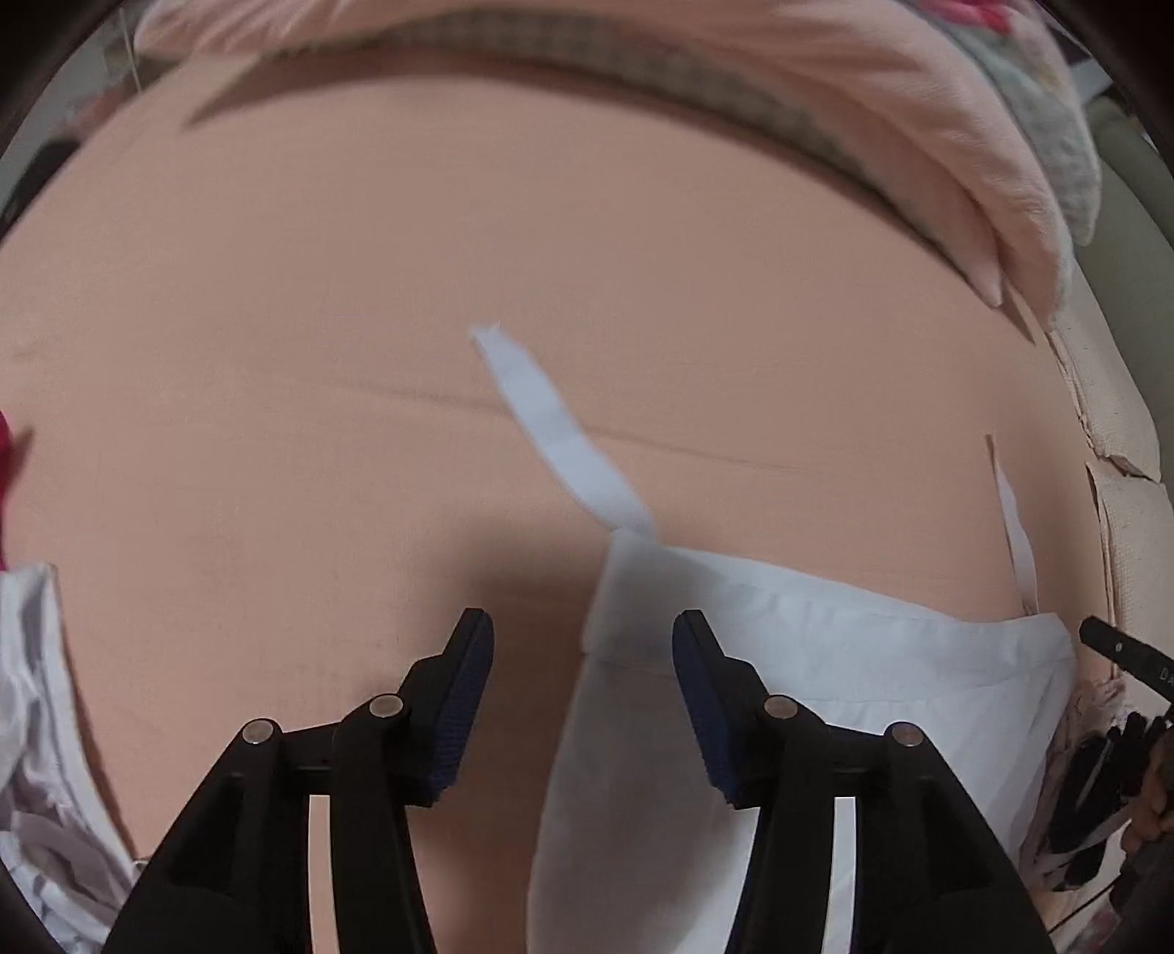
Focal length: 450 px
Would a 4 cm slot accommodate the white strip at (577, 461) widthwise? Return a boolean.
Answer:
True
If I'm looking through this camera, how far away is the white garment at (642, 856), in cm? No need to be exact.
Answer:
13 cm
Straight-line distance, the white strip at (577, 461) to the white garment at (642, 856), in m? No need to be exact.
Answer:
0.16 m
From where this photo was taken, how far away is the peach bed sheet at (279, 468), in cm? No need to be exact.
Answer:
16 cm
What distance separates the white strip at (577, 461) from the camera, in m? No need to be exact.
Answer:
0.18 m
